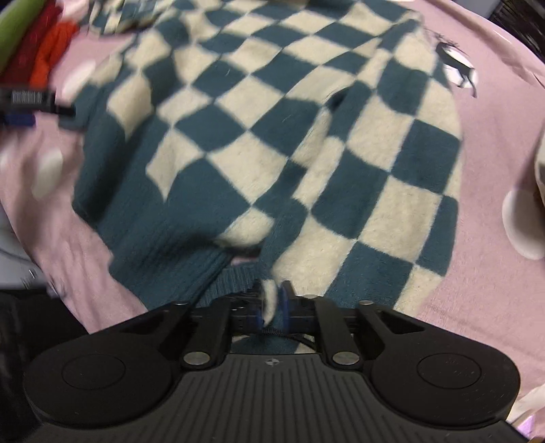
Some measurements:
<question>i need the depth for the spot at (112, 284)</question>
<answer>7.1 inches.</answer>
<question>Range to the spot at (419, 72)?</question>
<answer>6.3 inches.</answer>
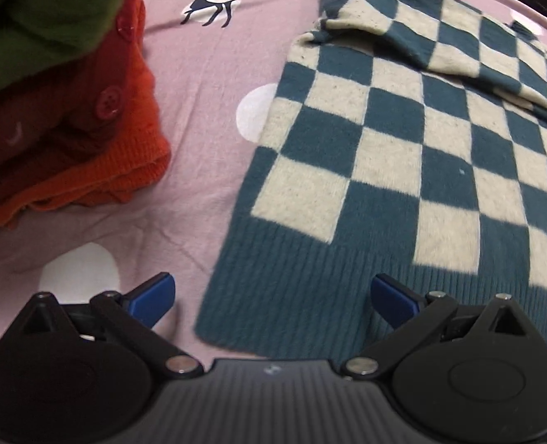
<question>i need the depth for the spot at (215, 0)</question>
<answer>11.1 inches.</answer>
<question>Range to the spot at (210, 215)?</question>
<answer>7.6 inches.</answer>
